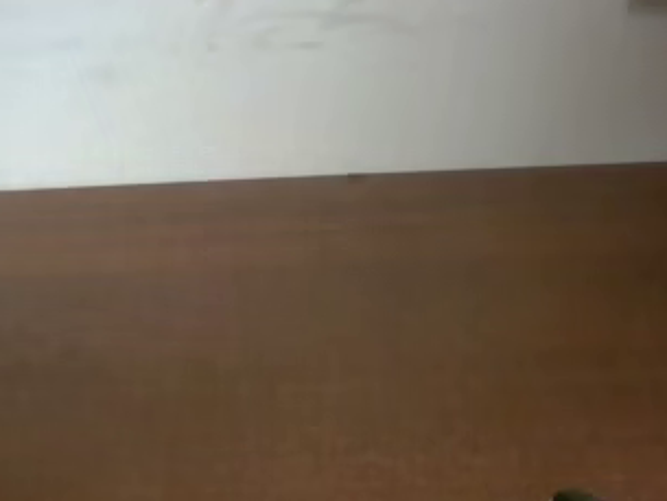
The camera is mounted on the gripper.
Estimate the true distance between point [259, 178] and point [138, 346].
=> Approximately 258 mm.
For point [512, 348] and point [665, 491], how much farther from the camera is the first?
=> Approximately 87 mm.
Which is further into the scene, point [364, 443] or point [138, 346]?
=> Point [138, 346].
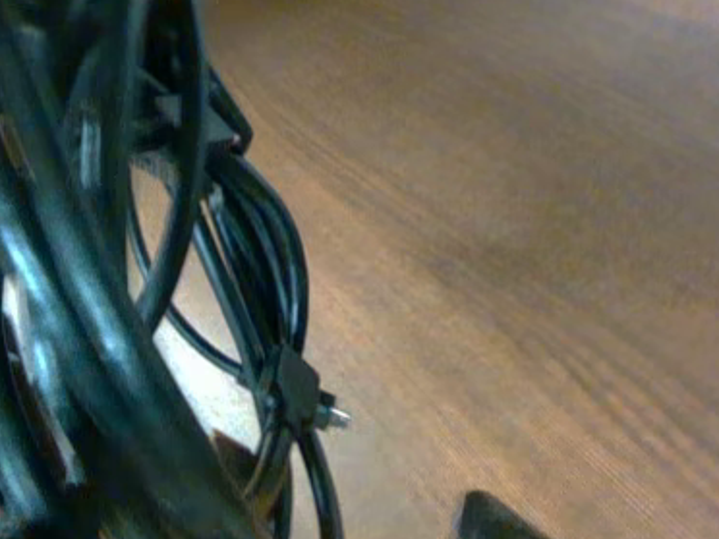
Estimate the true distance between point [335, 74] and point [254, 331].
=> Approximately 512 mm.
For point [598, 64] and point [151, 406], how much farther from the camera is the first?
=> Approximately 442 mm.
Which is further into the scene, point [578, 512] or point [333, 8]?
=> Point [333, 8].
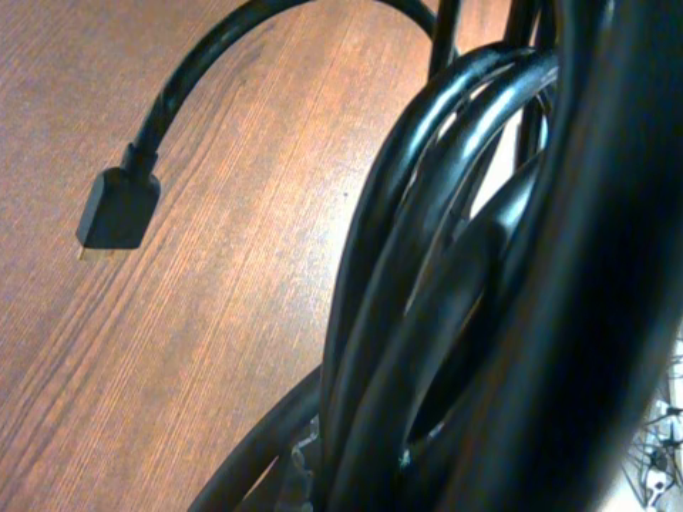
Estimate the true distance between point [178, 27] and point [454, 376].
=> Approximately 527 mm.
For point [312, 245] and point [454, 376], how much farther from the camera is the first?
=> Approximately 363 mm.
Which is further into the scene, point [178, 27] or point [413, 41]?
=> Point [413, 41].
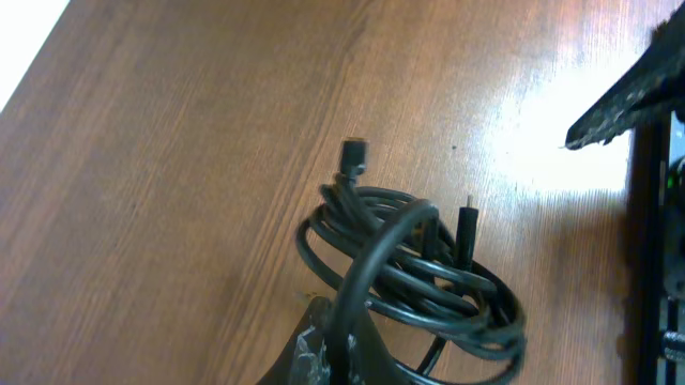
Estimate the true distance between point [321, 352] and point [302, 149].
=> Approximately 330 mm.
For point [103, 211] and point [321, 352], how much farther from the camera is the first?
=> Approximately 322 mm.
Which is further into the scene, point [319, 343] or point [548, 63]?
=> Point [548, 63].
